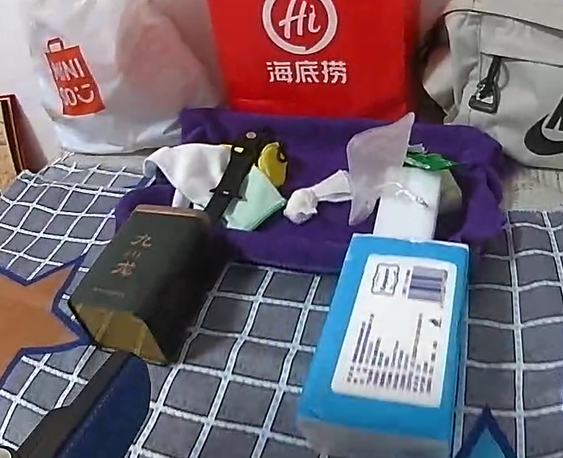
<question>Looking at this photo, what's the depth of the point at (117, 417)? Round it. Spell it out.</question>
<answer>ten centimetres</answer>
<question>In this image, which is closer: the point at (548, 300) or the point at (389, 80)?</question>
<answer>the point at (548, 300)</answer>
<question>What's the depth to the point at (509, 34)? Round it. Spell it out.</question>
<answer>forty-four centimetres</answer>
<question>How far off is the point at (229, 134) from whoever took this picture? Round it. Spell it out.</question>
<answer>fifty-nine centimetres</answer>
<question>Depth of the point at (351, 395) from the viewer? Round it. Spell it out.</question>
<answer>twenty-seven centimetres</answer>
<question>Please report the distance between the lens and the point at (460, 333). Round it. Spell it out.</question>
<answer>twenty-nine centimetres</answer>
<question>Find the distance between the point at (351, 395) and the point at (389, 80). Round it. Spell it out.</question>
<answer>thirty-six centimetres</answer>
